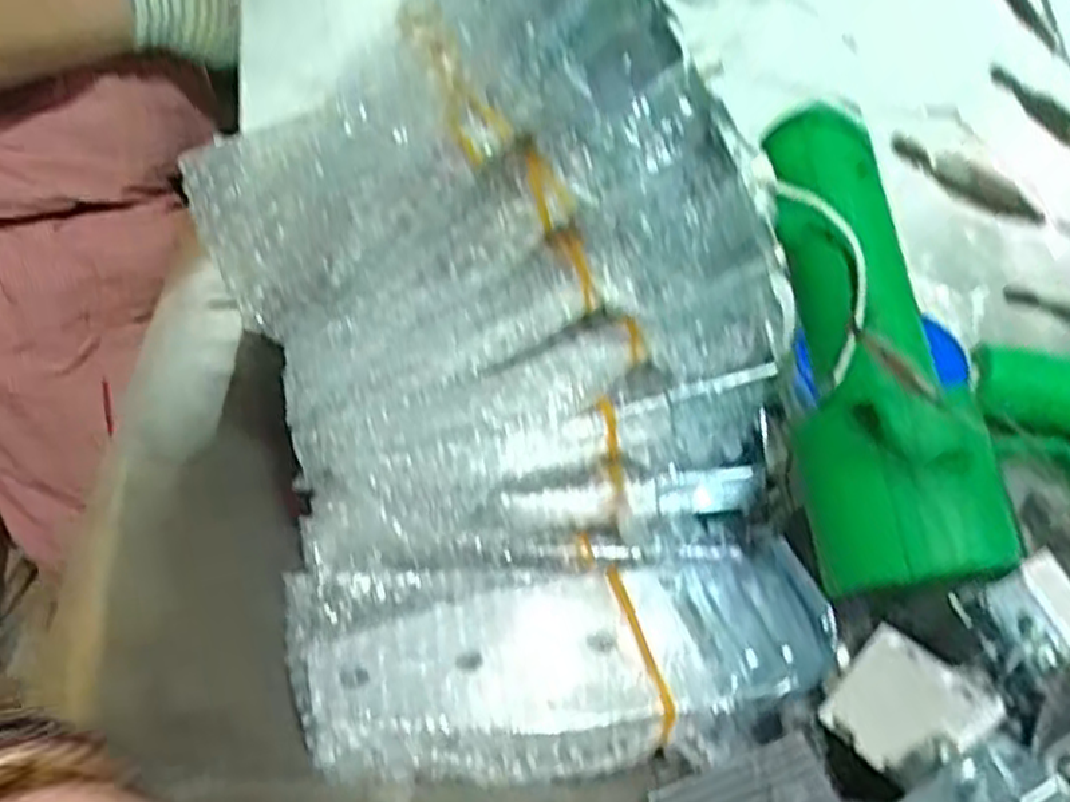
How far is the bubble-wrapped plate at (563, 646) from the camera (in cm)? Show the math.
Edges: (291, 686), (835, 650)
Physical size ≈ 16.9 cm
Apparent size = √((835 - 291)² + (686 - 650)²) = 545 px
Focal length ≈ 1050 px
Distance = focal length · physical size / apparent size = 1050 · 16.9 / 545 = 32.6 cm
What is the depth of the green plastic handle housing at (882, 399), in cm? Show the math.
Edges: (793, 110), (933, 584)
Physical size ≈ 14.5 cm
Apparent size = √((933 - 793)² + (584 - 110)²) = 494 px
Distance = focal length · physical size / apparent size = 1050 · 14.5 / 494 = 30.8 cm
